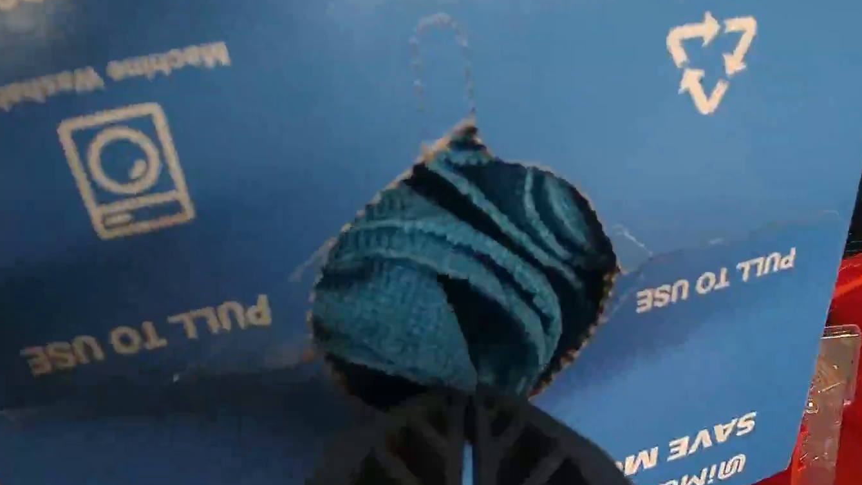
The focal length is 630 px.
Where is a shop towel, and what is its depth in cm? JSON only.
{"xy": [440, 279], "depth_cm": 10.3}
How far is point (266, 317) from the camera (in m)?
0.098
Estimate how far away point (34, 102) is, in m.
0.074
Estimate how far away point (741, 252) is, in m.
0.125
